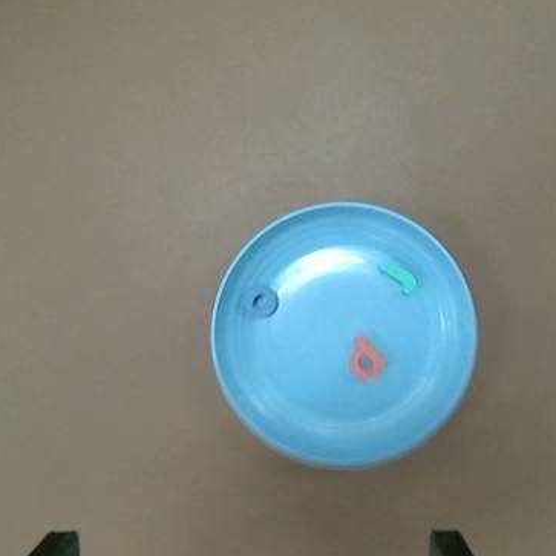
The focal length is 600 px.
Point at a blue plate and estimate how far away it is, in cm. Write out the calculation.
Pixel: (345, 319)
Opposite edges: (212, 334), (477, 334)
Apparent span = 477 − 212 = 265 px
Physical span ≈ 19.8 cm
Distance from the camera = focal length × physical span ÷ apparent span = 600 × 19.8 ÷ 265 = 44.8 cm
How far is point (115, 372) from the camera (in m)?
0.484
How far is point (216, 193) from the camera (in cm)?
46.9
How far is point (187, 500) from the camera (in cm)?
48.8
